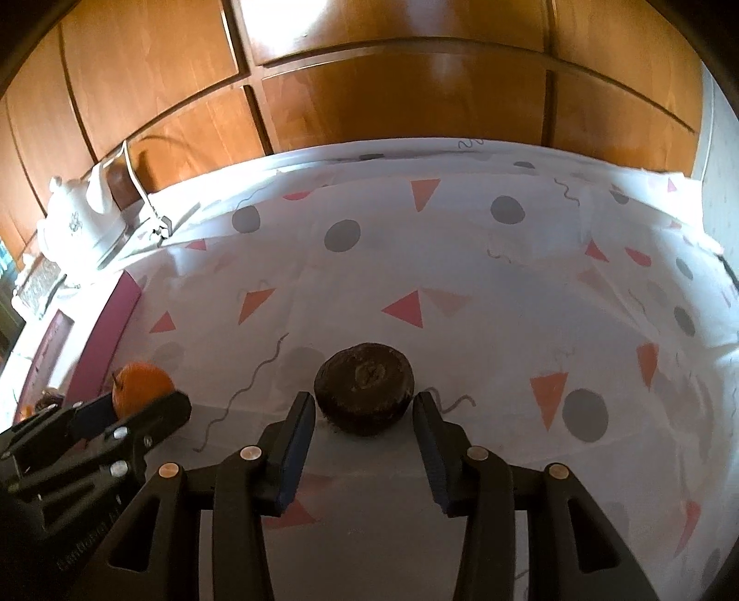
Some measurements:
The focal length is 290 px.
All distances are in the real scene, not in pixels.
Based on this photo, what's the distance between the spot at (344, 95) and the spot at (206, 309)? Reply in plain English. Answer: Straight-line distance, the spot at (344, 95) to the spot at (206, 309): 30.1 cm.
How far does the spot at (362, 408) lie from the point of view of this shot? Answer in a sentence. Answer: The camera's distance to the spot at (362, 408) comes out to 11.2 cm.
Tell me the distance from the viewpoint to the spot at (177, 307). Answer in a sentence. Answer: The estimated depth of the spot at (177, 307) from the camera is 19.7 cm.
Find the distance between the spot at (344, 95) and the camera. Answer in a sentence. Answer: From where the picture was taken, the spot at (344, 95) is about 27.1 cm away.
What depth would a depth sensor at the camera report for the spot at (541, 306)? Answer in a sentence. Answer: Measured from the camera, the spot at (541, 306) is 15.5 cm away.
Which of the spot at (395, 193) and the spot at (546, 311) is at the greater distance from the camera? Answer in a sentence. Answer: Given the spot at (395, 193) and the spot at (546, 311), the farther one from the lens is the spot at (395, 193).
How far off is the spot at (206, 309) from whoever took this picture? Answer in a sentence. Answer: The camera's distance to the spot at (206, 309) comes out to 19.2 cm.
